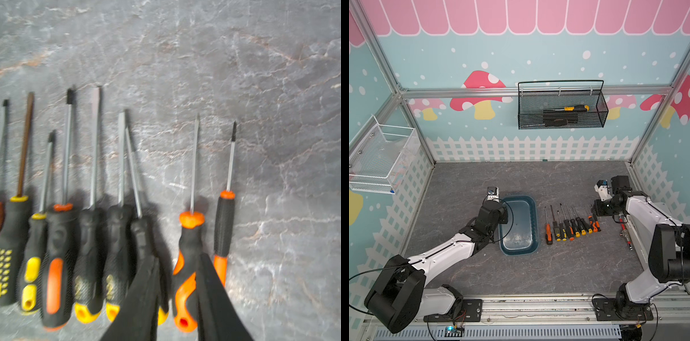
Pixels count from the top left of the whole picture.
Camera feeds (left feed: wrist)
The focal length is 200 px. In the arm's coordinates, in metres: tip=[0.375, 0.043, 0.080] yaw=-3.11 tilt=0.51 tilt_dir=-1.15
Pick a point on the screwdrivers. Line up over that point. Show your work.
Screwdrivers: pixel (92, 232)
Going straight down, the gripper lands at: (192, 231)
Gap right in the image ≈ -0.083 m
Gap up in the image ≈ -0.007 m
Image right, in the arm's axes = (cos(yaw), sin(yaw)) = (cos(-3.11), sin(-3.11)) = (-1.000, -0.032)
Image up, in the arm's axes = (-sin(yaw), cos(yaw)) = (0.032, -1.000)
Move = gap right × image right + gap up × image up = -0.083 × (-1.000, -0.032) + (-0.007) × (0.032, -1.000) = (0.083, 0.010) m
Target = tip + move = (0.375, 0.043) + (0.083, 0.010) = (0.458, 0.053) m
Distance to move = √(0.083² + 0.010²) = 0.084 m
Already lined up (within 0.02 m)? 0.084 ≥ 0.02, so no
